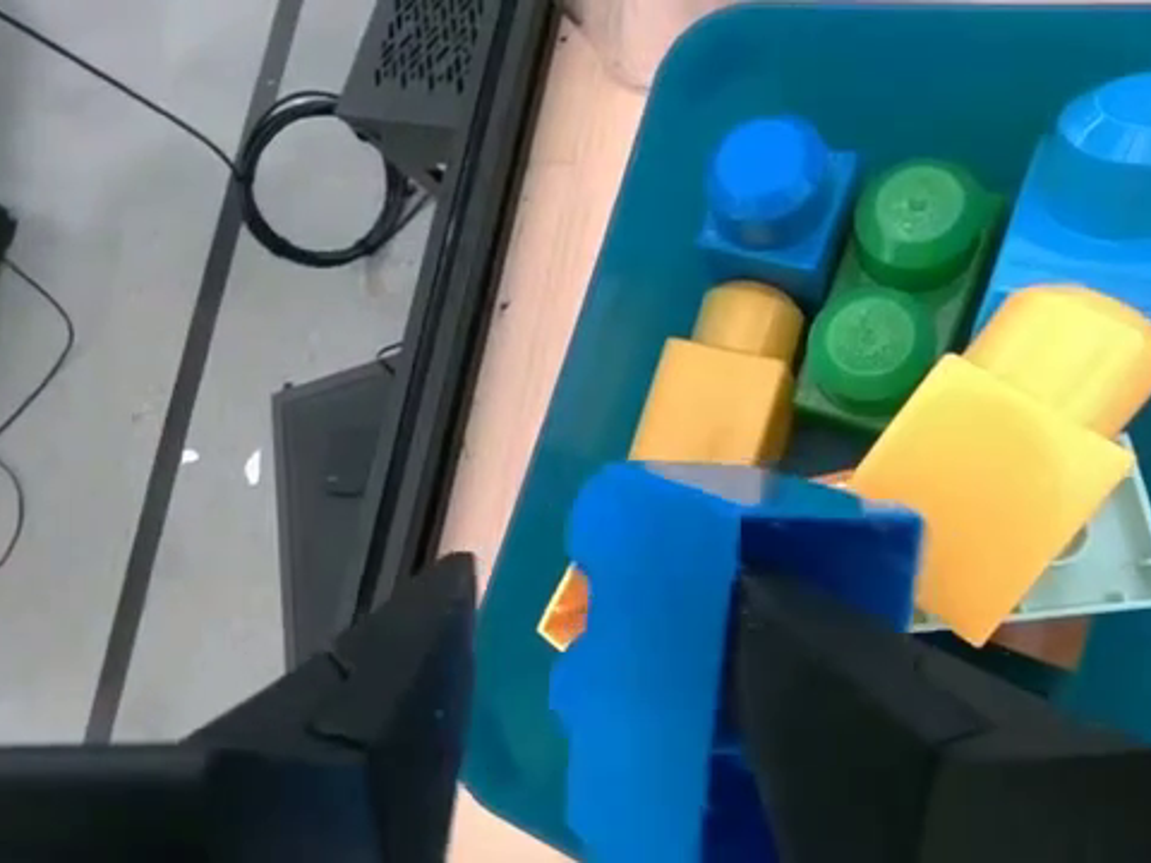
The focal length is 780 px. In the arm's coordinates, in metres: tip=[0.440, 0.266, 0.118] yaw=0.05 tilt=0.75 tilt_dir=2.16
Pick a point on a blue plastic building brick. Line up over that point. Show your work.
Blue plastic building brick: at (706, 629)
Spot straight below the gripper: (590, 575)
Gap right in the image ≈ 0.018 m
Gap up in the image ≈ -0.009 m
Image right, in the arm's axes = (cos(yaw), sin(yaw)) = (cos(0.05), sin(0.05)) = (0.999, 0.050)
Image up, in the arm's axes = (-sin(yaw), cos(yaw)) = (-0.050, 0.999)
Move = gap right × image right + gap up × image up = 0.018 × (0.999, 0.050) + (-0.009) × (-0.050, 0.999) = (0.018, -0.008) m
Goal = tip + move = (0.440, 0.266) + (0.018, -0.008) = (0.458, 0.258) m
Distance to move = √(0.018² + (-0.008)²) = 0.01970 m
Lined up already (within 0.02 m)? 0.01970 < 0.02, so yes
